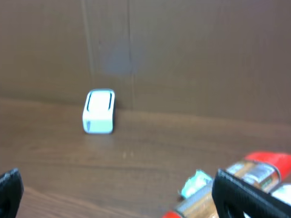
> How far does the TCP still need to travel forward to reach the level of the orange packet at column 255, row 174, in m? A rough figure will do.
0.19 m.
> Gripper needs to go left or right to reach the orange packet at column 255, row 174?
Right.
